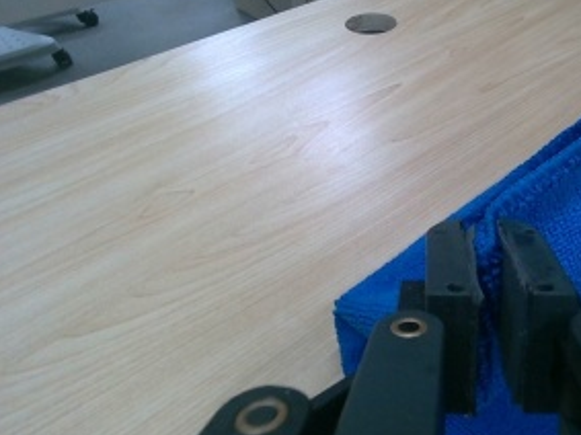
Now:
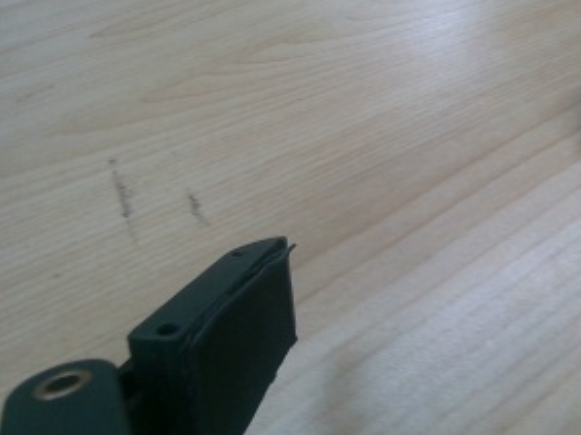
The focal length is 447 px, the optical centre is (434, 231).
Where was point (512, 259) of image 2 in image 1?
out of view
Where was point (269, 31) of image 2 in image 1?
[49, 326]
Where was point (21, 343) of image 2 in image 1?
out of view
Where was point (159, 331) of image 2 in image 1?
on the gripper
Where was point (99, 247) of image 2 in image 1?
out of view
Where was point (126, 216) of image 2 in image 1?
out of view
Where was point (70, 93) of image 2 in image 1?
out of view
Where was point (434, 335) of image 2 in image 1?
out of view
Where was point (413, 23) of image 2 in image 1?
[202, 292]
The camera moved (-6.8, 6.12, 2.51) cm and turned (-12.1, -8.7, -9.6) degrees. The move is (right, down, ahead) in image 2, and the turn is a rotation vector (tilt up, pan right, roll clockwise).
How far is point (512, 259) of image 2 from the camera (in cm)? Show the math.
Match in image 1: out of view, so can't triangulate
Estimated depth ≈ 14.1 cm
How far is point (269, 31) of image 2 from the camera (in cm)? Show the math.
Match in image 1: (49, 326)
Lens distortion: small
With the camera's turn undone = (49, 326) rotated by (12.1, 8.7, 9.6) degrees = (155, 173)
Disparity in y = 173 - 31 = 142 px
Pixels from centre = 173 - 231 = -58 px
Depth = (focal length * move down - pixels from centre * move ahead) / disparity = (447 * 6.12 - (-58) * 2.51) / 142 = (2735.64 - (-145.58)) / 142 = 2881.22 / 142 = 20.3 cm
